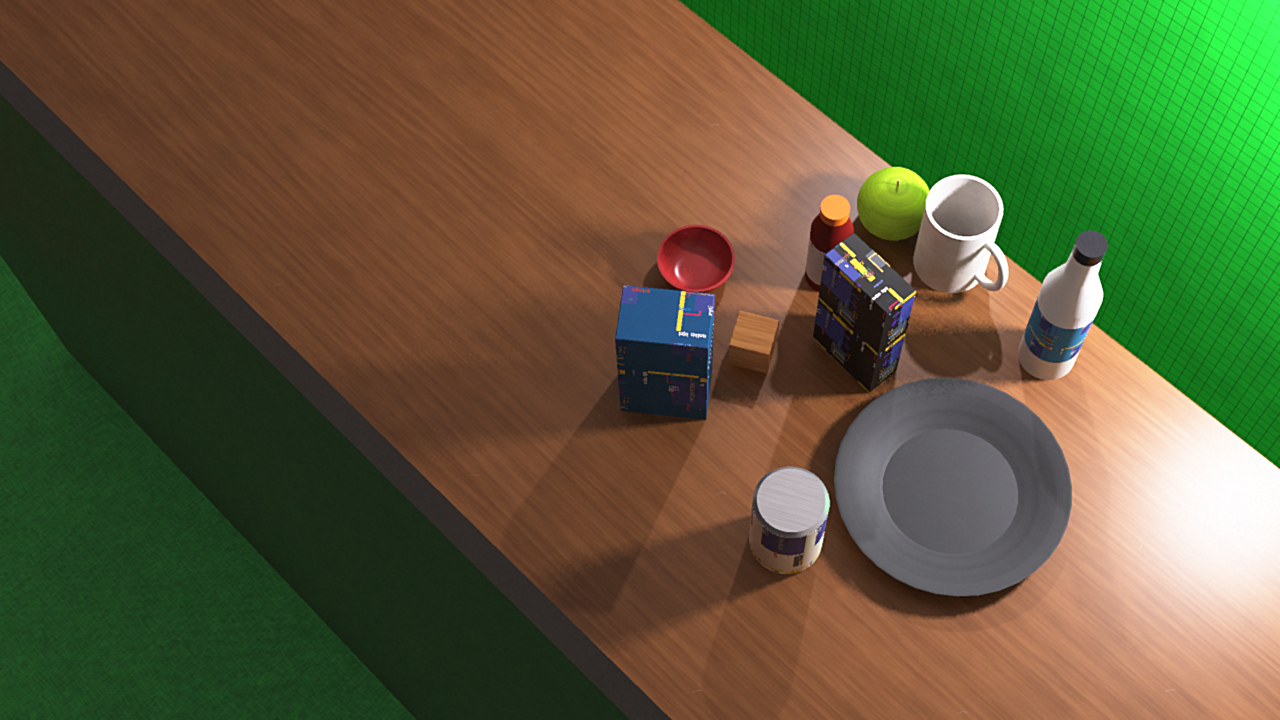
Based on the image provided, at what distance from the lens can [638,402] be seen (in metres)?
1.78

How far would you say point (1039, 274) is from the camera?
8.126ft

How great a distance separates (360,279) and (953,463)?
0.68 metres

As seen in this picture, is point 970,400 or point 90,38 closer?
point 970,400

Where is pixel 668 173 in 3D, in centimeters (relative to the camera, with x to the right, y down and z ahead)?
(3.3, -21.3, 194.5)

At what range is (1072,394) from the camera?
5.925ft

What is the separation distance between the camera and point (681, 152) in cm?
195.7

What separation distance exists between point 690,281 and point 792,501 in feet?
1.10

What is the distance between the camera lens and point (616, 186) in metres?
1.94

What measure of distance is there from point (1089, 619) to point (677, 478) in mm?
437

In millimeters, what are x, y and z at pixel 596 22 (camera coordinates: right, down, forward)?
(-52, -405, 2045)

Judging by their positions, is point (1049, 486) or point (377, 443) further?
point (1049, 486)

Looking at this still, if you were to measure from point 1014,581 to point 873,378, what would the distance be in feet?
0.84

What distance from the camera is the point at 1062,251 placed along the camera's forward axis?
7.843 feet

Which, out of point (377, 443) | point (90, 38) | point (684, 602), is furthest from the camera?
point (90, 38)

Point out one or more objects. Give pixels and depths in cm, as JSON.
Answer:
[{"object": "can", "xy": [788, 520], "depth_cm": 163.1}, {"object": "bottle", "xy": [826, 235], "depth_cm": 177.3}]

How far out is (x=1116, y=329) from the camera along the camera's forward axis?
7.942ft

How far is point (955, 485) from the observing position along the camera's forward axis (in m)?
1.76
